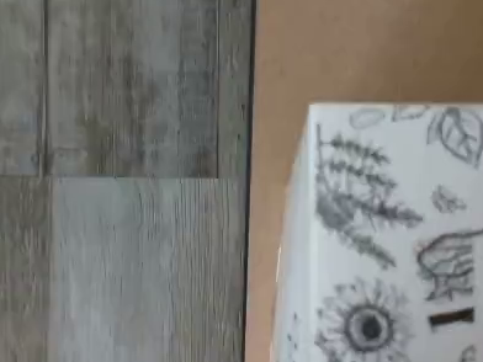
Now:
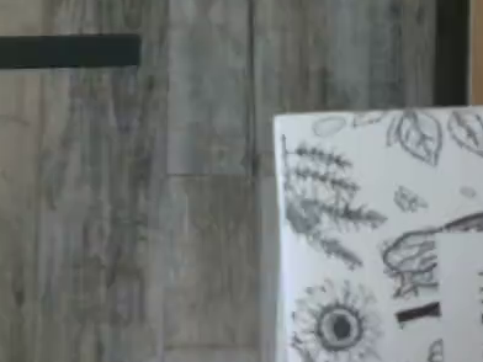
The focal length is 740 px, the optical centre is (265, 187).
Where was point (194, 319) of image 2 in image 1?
out of view
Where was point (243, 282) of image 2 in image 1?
[29, 298]
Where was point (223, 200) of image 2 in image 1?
[9, 203]
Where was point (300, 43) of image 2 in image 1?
[101, 27]
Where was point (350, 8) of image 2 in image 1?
out of view
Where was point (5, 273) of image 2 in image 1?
out of view
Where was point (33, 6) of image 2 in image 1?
out of view
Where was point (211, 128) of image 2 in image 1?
out of view
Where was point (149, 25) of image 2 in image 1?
out of view
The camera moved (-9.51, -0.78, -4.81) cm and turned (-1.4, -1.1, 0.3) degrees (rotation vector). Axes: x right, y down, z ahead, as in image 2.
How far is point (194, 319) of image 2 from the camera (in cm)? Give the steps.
Same point in image 1: out of view, so can't triangulate
Depth by eye ≈ 41.3 cm
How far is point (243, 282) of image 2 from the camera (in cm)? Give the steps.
Same point in image 1: (29, 298)
Lens distortion: small
Corrected for the turn = (29, 298) rotated by (1.4, 1.1, -0.3) degrees = (46, 280)
Parallax in x = 46 − 243 = -197 px
Pixels from centre = 46 − 265 = -219 px
Depth = (focal length × move right − pixels from centre × move ahead) / parallax = (740 × (-9.51) − (-219) × (-4.81)) / (-197) = (-7037.4 − 1053.39) / (-197) = -8090.79 / (-197) = 41.1 cm
